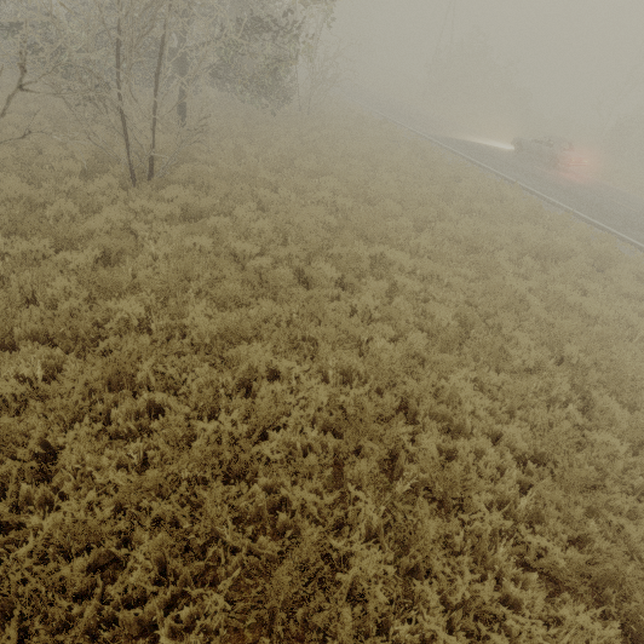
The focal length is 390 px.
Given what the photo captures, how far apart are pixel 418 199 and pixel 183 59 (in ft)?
33.9

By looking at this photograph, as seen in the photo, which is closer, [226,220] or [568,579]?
[568,579]

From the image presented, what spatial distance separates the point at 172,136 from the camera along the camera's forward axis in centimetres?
1412

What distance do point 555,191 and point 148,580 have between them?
1962cm

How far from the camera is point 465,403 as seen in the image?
5533 millimetres

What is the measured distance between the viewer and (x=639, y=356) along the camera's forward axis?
23.7 ft

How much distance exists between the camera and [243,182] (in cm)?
1178

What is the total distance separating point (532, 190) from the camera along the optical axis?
54.4 ft

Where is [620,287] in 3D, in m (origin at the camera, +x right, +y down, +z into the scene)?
(7.73, -0.90, 9.51)

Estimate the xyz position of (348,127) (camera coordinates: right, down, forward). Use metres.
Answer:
(1.45, -10.54, 20.44)

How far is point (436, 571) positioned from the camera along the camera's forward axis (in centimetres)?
399

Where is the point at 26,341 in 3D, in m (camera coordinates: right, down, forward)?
(-4.06, 0.26, 5.63)

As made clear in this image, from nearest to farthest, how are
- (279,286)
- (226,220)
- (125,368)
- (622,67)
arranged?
1. (125,368)
2. (279,286)
3. (226,220)
4. (622,67)

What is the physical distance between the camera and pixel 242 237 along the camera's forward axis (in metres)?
8.37

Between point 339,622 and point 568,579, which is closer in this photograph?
point 339,622

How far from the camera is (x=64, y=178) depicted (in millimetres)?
10244

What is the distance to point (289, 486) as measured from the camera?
4.27 meters

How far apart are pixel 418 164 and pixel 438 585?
16.8m

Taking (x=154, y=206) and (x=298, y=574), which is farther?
(x=154, y=206)

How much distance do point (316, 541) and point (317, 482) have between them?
0.58m

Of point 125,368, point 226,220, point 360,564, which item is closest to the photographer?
point 360,564

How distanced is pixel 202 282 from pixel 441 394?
15.4ft

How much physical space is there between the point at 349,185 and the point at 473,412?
8.71 metres
